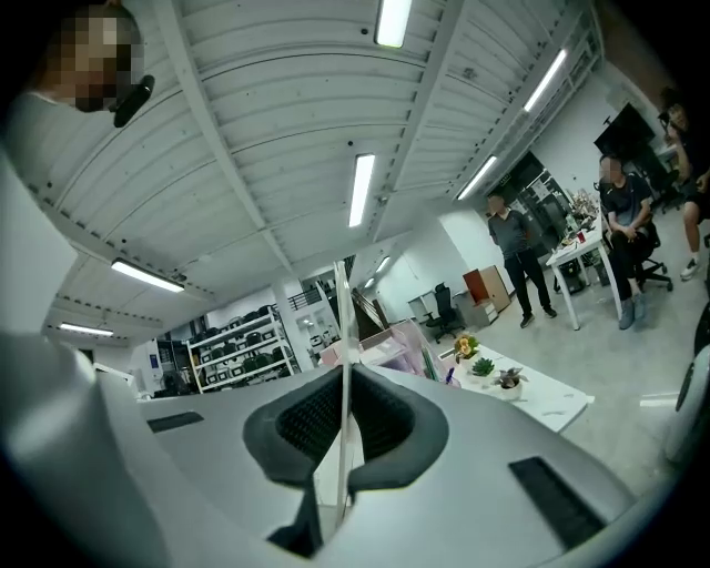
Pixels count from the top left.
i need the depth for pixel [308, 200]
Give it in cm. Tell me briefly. In camera coordinates, pixel [308, 200] has a depth of 219.8 cm.
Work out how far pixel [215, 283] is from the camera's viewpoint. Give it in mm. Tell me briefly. The distance between the lens and pixel [215, 283] is 2879 mm.
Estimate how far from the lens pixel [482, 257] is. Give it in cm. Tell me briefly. Pixel [482, 257] appears at a camera distance of 314.4 cm.
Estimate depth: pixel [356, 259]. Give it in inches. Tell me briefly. Pixel [356, 259] sits 200.8 in from the camera.
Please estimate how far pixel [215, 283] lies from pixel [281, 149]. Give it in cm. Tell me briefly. A string stretched from pixel [215, 283] to pixel [281, 149] would measure 292.9 cm.
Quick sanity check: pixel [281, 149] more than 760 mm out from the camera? Yep
